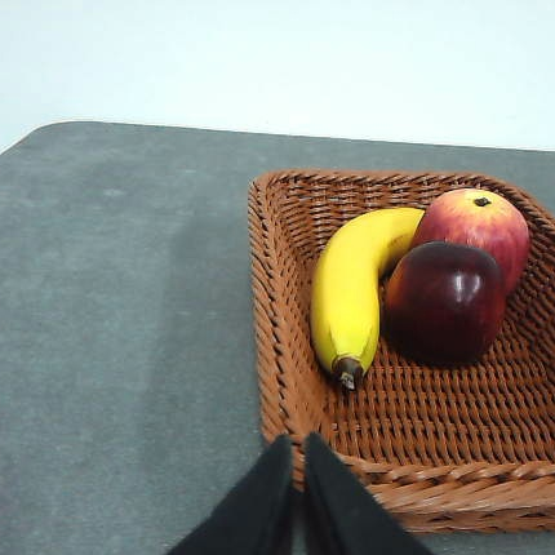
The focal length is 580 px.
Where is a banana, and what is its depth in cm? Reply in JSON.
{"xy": [364, 248], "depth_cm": 35.0}
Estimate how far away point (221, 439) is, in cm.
28.4
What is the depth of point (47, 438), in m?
0.278
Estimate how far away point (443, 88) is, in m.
0.686
